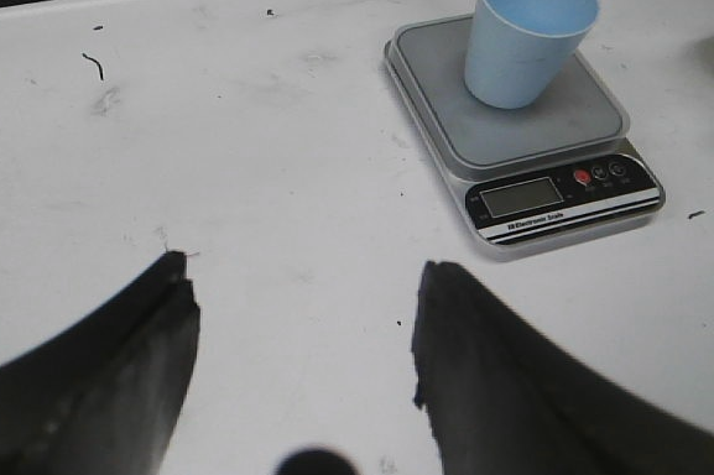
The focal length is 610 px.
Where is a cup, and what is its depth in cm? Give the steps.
Position in the image: (536, 10)
Opposite edges: (478, 1), (563, 62)
Size in pixels = √((563 - 478)² + (62 - 1)²) = 105 px
Real size ≈ 7.0 cm
Depth = focal length × real size / size in pixels = 610 × 7.0 / 105 = 40.7 cm
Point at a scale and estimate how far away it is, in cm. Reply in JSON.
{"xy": [545, 175], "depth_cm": 42.7}
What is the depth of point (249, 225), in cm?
41.5
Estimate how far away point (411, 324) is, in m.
0.379
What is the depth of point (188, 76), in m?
0.494
